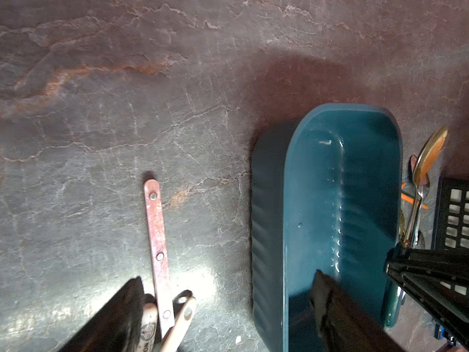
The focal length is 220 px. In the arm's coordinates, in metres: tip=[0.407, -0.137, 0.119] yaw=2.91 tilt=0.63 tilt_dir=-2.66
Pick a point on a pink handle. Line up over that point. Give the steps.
Pink handle: at (157, 233)
Going straight down, the gripper lands at: (170, 218)
Error right in the picture: about -0.013 m
Error up in the picture: about -0.007 m
Picture right, in the arm's axes = (cos(yaw), sin(yaw)) = (cos(2.91), sin(2.91)) = (-0.973, 0.230)
Picture up, in the arm's axes = (-sin(yaw), cos(yaw)) = (-0.230, -0.973)
Move = error right * picture right + error up * picture up = -0.013 * (-0.973, 0.230) + (-0.007) * (-0.230, -0.973) = (0.014, 0.004) m
Target = tip + move = (0.407, -0.137) + (0.014, 0.004) = (0.421, -0.133) m
Length of the move = sqrt(0.014^2 + 0.004^2) = 0.015 m
Lined up before the move (within 0.02 m)? 0.015 < 0.02, so yes
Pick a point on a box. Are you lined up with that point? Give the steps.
Box: at (271, 226)
Going straight down, the gripper lands at: (170, 218)
Error right in the picture: about 0.071 m
Error up in the picture: about -0.006 m
Picture right, in the arm's axes = (cos(yaw), sin(yaw)) = (cos(2.91), sin(2.91)) = (-0.973, 0.230)
Picture up, in the arm's axes = (-sin(yaw), cos(yaw)) = (-0.230, -0.973)
Move = error right * picture right + error up * picture up = 0.071 * (-0.973, 0.230) + (-0.006) * (-0.230, -0.973) = (-0.068, 0.022) m
Target = tip + move = (0.407, -0.137) + (-0.068, 0.022) = (0.339, -0.115) m
Length of the move = sqrt((-0.068)^2 + 0.022^2) = 0.071 m
Lined up (within 0.02 m)? 0.071 >= 0.02, so no
